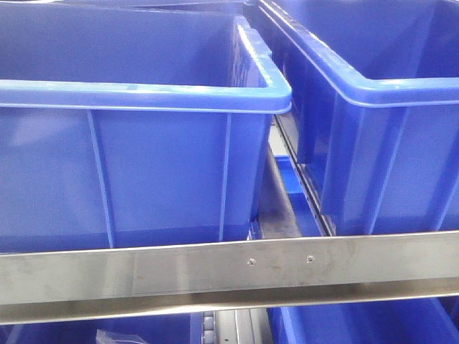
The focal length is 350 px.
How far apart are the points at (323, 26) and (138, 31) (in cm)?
35.6
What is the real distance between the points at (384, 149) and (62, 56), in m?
0.49
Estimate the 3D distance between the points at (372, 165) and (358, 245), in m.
0.08
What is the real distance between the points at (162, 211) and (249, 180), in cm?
8.4
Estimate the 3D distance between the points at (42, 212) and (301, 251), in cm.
23.8
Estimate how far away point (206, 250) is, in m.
0.33
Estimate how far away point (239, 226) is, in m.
0.34
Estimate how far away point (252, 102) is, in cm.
25.3
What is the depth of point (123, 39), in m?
0.55
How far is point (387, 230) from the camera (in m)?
0.35
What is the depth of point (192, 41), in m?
0.55
